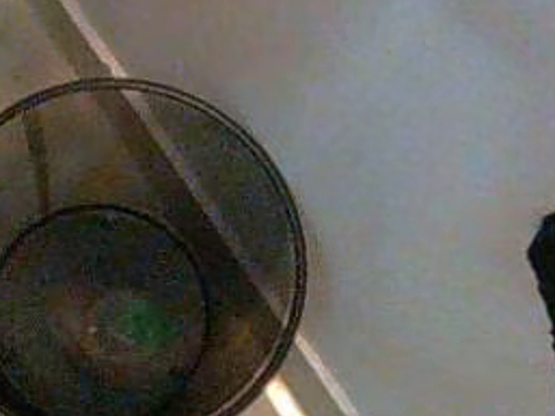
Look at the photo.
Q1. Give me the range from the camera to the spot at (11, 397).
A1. It's about 0.610 metres away.

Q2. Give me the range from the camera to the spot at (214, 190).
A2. It's about 0.697 metres away.

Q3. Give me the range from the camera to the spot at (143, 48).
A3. It's about 0.659 metres away.

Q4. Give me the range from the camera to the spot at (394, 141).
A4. It's about 0.443 metres away.

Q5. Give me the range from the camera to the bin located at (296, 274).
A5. It's about 0.592 metres away.

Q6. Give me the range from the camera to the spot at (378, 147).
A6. It's about 0.460 metres away.

